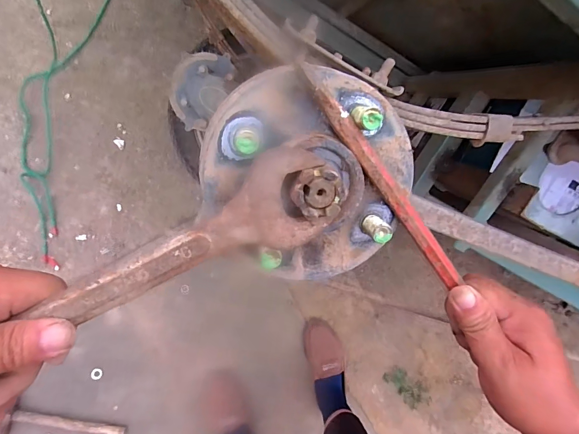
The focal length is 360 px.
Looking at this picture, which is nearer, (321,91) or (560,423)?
(321,91)

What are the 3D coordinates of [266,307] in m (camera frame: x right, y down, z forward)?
(-0.063, 0.246, 0.986)

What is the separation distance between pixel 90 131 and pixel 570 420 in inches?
42.25

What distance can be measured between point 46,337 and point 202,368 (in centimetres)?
85.4

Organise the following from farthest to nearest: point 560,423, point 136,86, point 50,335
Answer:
1. point 136,86
2. point 560,423
3. point 50,335

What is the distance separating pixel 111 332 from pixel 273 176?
2.995 ft

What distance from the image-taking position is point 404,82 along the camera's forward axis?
0.843 meters

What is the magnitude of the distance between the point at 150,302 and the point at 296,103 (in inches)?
34.44

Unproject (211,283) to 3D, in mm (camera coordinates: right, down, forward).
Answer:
(-208, 176, 968)

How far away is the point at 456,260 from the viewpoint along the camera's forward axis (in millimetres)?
1070

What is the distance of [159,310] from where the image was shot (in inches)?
37.67

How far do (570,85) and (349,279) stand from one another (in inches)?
27.17

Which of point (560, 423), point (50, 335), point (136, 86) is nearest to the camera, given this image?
point (50, 335)

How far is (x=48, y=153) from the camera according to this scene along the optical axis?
0.936 metres

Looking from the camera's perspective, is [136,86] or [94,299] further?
[136,86]

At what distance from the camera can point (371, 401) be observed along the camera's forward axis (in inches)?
39.70

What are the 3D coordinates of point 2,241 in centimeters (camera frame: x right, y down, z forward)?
(-74.0, 6.2, 93.4)

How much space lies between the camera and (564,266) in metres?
0.403

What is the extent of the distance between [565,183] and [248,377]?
2.698 ft

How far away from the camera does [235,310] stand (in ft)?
3.201

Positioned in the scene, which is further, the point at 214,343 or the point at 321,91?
the point at 214,343

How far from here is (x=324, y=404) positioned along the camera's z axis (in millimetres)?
918

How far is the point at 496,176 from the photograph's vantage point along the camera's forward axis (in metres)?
0.471
